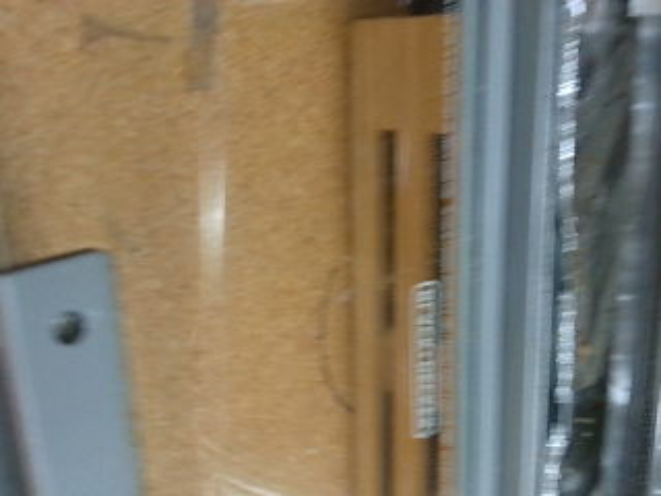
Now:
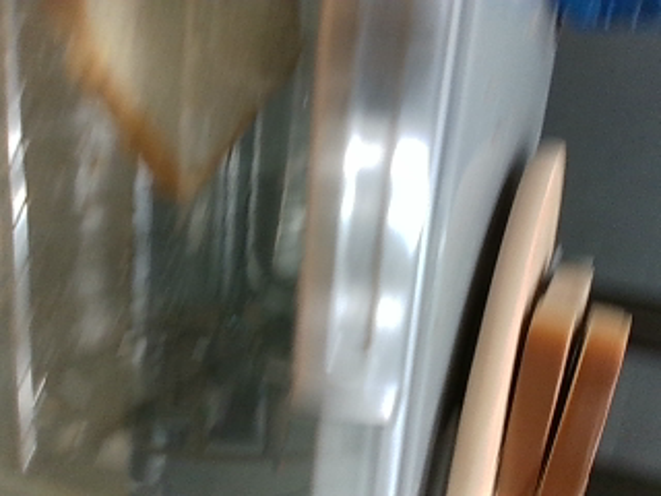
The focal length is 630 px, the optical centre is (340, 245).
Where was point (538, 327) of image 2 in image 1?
out of view
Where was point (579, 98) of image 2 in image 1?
out of view
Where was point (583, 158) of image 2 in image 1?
out of view
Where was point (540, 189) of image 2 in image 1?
out of view
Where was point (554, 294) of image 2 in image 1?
out of view
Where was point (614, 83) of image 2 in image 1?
out of view
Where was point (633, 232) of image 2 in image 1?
out of view
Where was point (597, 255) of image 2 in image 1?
out of view
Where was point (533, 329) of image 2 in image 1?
out of view
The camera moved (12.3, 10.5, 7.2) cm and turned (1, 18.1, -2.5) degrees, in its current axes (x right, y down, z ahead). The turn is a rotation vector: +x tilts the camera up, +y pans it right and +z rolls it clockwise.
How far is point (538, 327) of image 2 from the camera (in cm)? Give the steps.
In image 1: out of view, so can't triangulate
Depth by eye: about 20.3 cm
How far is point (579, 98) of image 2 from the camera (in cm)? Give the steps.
In image 1: out of view, so can't triangulate
Depth by eye: about 44.0 cm
